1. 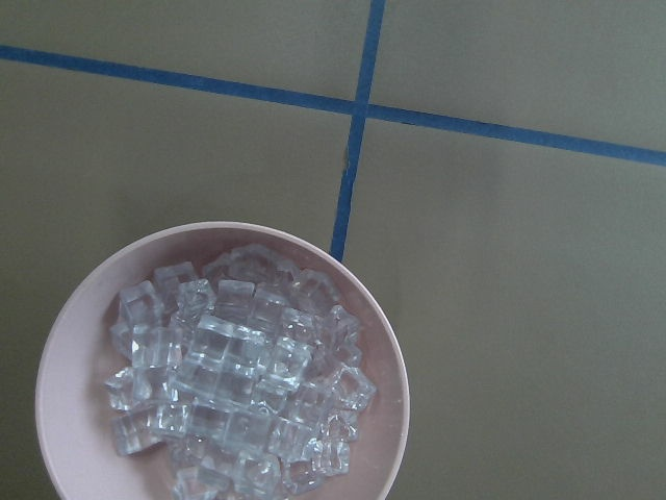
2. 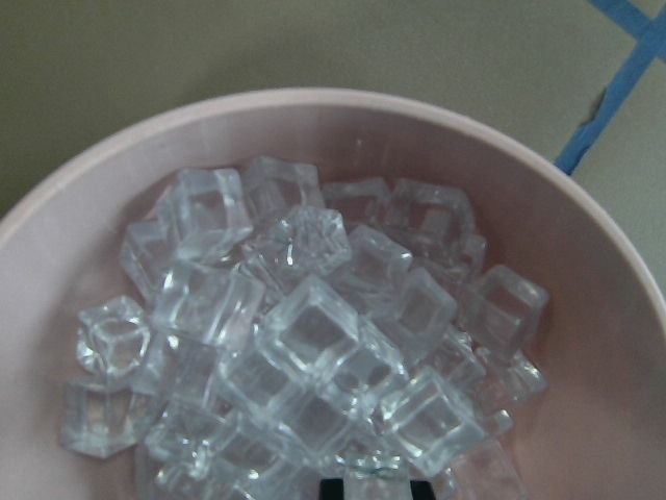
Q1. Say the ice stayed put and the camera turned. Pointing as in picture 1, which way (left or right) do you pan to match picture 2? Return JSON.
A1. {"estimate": "left"}

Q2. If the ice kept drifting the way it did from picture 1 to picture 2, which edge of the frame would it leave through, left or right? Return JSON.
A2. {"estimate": "right"}

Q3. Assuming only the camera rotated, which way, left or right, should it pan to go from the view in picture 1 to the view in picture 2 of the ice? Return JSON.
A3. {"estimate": "left"}

